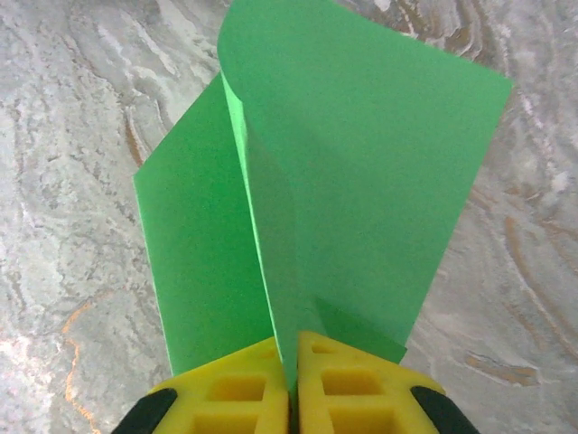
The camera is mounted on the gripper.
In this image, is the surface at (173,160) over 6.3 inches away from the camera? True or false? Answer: false
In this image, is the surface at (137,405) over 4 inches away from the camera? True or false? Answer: false
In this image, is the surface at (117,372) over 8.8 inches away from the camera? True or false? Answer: false
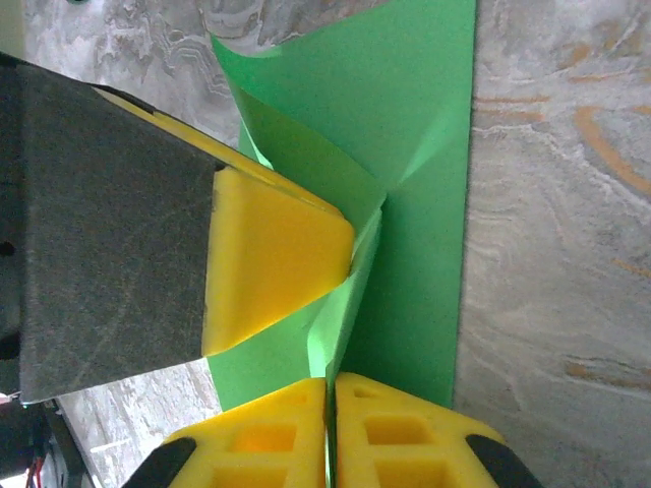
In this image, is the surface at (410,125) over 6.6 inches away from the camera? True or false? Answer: false
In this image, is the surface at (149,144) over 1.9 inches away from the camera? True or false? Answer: true
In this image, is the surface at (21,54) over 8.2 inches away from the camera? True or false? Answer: true
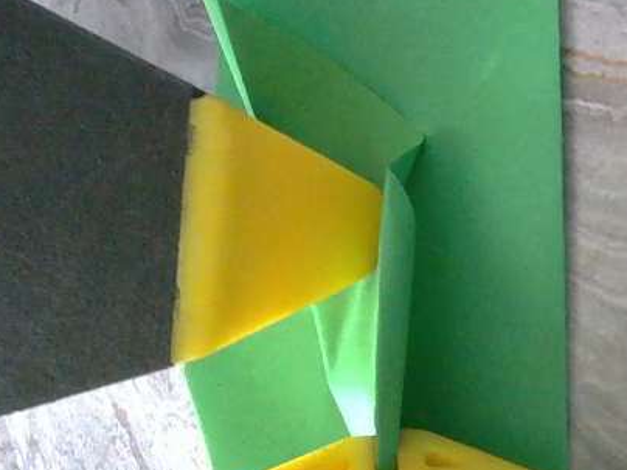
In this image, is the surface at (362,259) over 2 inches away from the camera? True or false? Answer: true
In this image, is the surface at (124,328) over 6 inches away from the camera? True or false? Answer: false
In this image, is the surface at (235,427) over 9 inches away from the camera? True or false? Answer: false
